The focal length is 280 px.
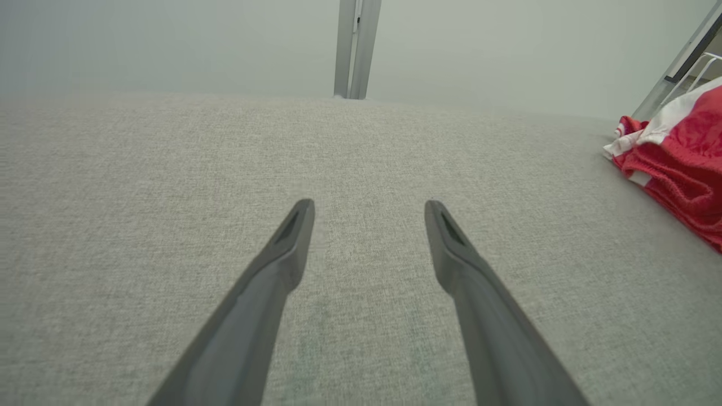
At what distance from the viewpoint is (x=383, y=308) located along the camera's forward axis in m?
0.14

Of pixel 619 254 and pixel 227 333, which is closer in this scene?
pixel 227 333

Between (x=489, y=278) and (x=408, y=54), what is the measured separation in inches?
25.41

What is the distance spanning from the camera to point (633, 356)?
0.14 metres

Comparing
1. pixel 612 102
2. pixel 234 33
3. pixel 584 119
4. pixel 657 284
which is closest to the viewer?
pixel 657 284

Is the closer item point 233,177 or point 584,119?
point 233,177

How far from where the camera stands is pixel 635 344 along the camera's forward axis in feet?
0.49

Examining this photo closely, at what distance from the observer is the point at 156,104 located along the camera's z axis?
0.28 metres

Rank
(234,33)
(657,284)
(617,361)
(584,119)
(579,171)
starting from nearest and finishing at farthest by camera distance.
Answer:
(617,361) → (657,284) → (579,171) → (584,119) → (234,33)

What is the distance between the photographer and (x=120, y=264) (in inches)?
5.56

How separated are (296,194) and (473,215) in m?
0.13

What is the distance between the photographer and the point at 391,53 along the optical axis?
0.61m

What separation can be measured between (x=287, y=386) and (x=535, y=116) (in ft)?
1.50

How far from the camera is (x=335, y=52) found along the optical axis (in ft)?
1.97

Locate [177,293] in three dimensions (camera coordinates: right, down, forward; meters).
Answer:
(-0.092, 0.051, 0.135)

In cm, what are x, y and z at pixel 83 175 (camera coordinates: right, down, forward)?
(-19.3, -1.1, 18.3)

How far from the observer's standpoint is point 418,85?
672 millimetres

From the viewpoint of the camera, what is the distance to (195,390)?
5.0 cm

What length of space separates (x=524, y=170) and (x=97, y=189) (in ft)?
1.14

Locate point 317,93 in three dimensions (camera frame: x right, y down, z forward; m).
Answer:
(-0.102, -0.231, 0.649)

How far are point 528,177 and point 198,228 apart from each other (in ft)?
0.90

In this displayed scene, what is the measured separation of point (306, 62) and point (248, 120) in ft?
1.30

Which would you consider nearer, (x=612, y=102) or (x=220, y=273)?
(x=220, y=273)
